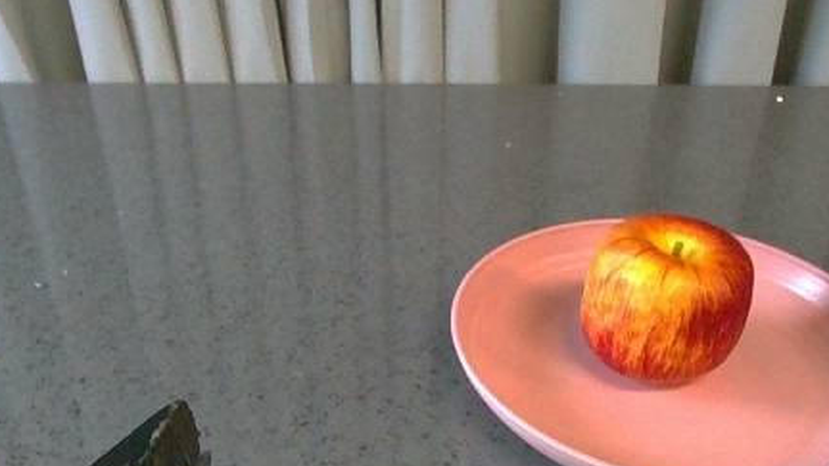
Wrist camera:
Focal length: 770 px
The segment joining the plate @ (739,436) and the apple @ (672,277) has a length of seven centimetres.
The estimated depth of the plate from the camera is thirty-one centimetres.
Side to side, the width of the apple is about seven centimetres.
